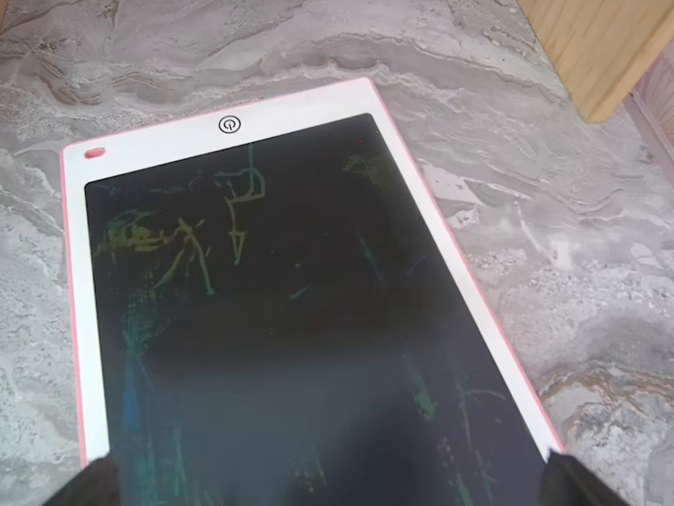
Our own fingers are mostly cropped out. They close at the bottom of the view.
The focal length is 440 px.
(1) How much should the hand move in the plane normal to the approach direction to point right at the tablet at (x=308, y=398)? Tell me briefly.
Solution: Go 0.010 meters to the left and 0.058 meters down.
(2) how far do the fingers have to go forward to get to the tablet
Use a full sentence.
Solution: Along the tool axis, the tablet sits beyond the tool tip by 0.078 meters.
